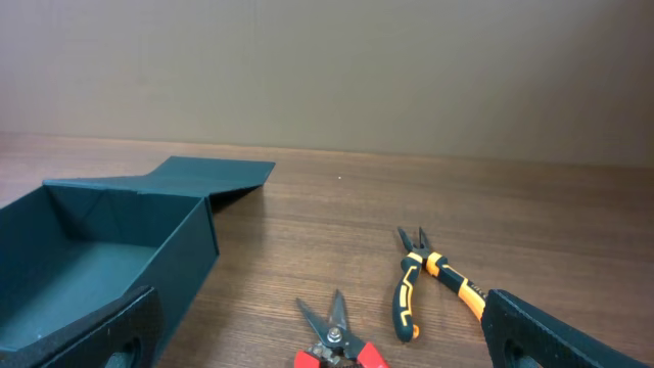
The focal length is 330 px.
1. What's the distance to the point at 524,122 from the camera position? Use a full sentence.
The point at 524,122 appears at a camera distance of 22.4 in.
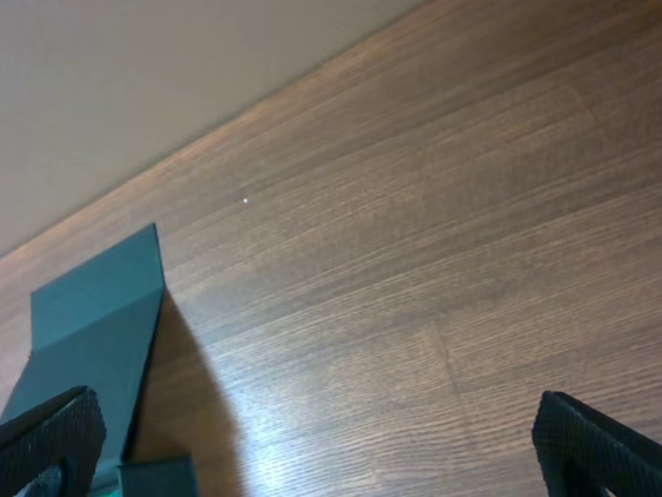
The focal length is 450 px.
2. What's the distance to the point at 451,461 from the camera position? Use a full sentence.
The point at 451,461 appears at a camera distance of 12.3 in.
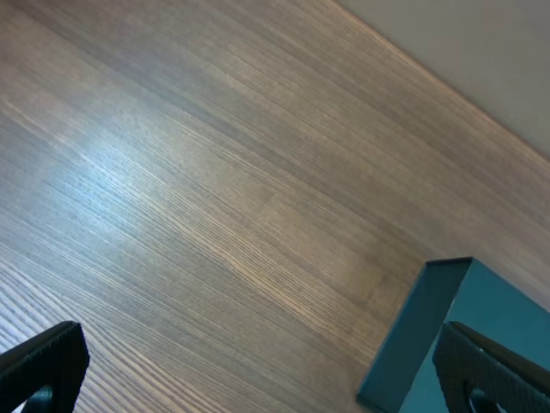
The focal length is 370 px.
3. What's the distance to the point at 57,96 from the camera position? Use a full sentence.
The point at 57,96 appears at a camera distance of 16.0 in.
